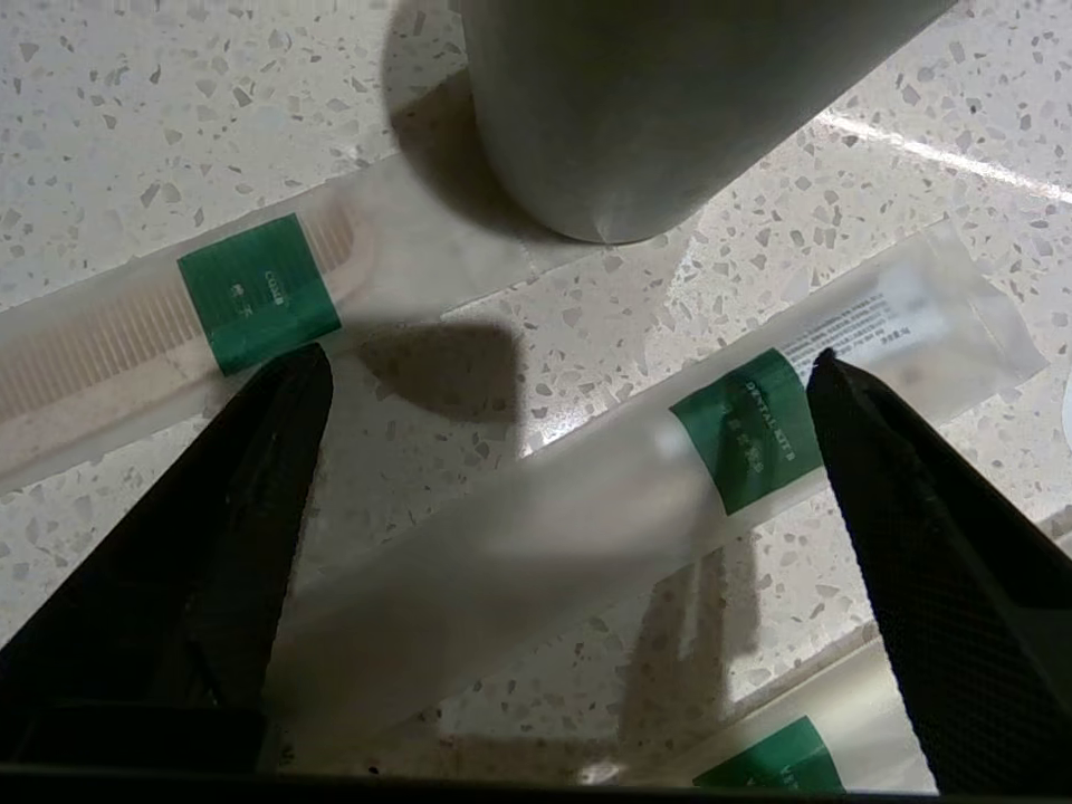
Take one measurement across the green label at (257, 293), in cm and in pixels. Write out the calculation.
Physical span ≈ 2.8 cm
Edge pixels: (200, 317), (317, 269)
Span in the image = √((317 − 200)² + (317 − 269)²) = 126 px
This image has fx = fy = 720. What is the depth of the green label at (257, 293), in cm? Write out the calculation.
Distance = focal length × physical span / span in the image = 720 × 2.8 / 126 = 16.0 cm
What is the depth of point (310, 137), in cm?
16.8
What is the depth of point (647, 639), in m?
0.16
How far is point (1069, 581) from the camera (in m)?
0.08
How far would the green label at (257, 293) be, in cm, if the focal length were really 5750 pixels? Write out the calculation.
Distance = focal length × physical span / span in the image = 5750 × 2.8 / 126 = 127.8 cm
